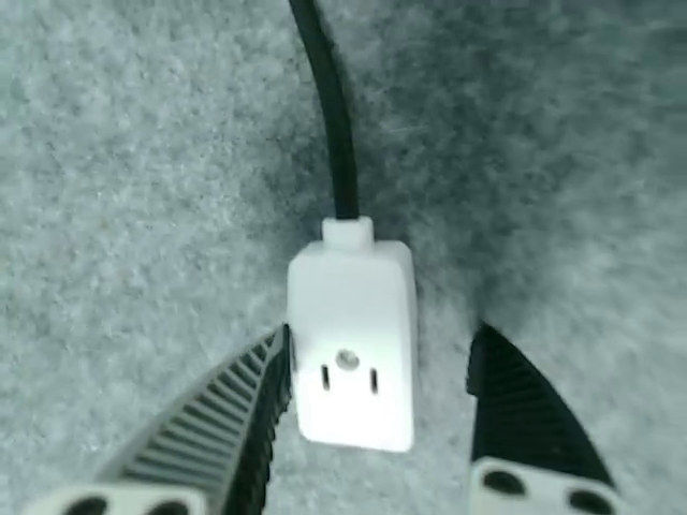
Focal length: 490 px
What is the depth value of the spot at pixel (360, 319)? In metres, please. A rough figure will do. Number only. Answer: 0.13
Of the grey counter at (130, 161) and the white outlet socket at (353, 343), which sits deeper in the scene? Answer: grey counter
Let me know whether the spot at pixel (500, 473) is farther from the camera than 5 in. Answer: No.
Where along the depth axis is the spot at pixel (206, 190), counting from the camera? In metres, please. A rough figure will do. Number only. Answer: 0.15
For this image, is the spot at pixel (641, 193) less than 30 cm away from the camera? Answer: Yes.
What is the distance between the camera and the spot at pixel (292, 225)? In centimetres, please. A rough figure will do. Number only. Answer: 15
